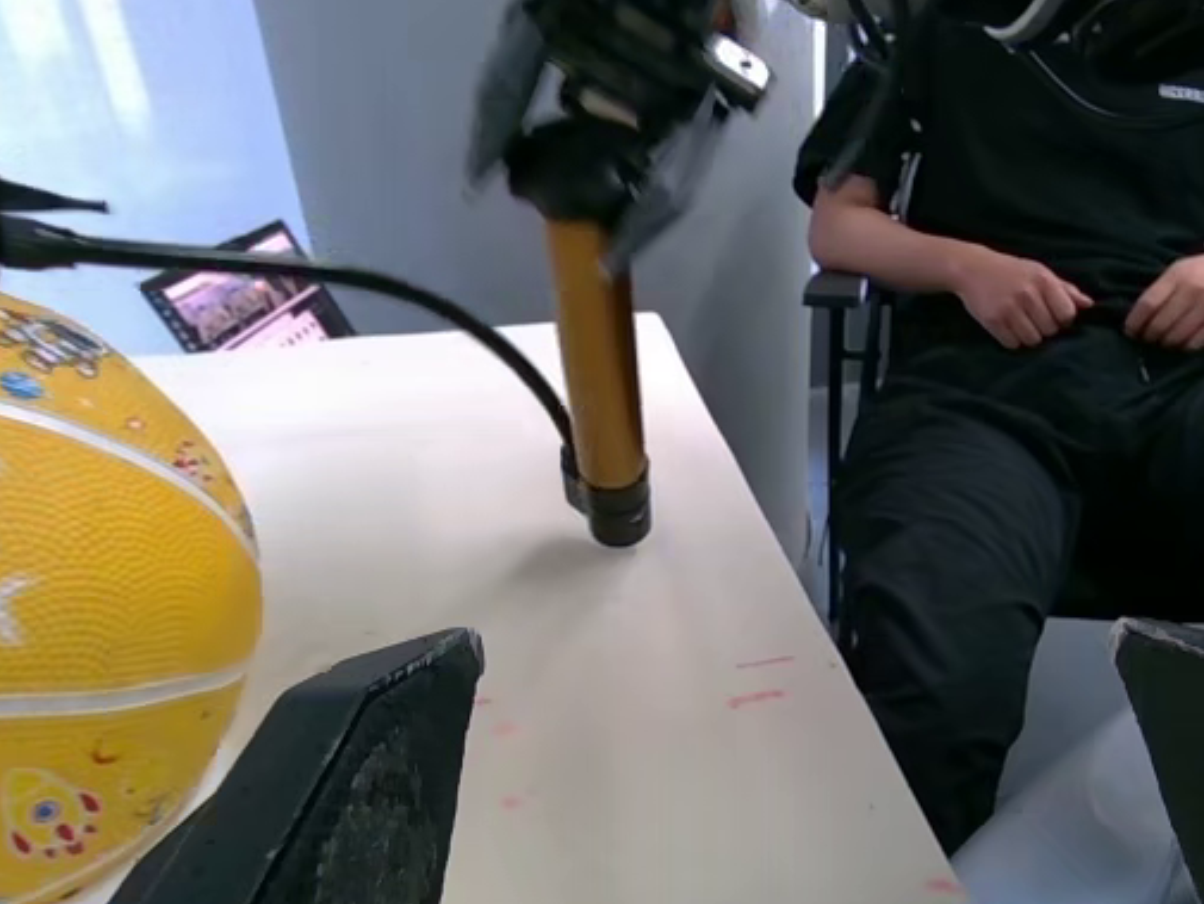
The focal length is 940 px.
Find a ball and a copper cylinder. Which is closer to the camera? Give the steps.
Ball: pixel (106, 587), depth: about 21.3 cm
Copper cylinder: pixel (599, 354), depth: about 35.6 cm
Comparison: 21.3 < 35.6
Closer: ball
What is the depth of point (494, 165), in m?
0.303
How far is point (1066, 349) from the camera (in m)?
0.930
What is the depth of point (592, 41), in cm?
27.7
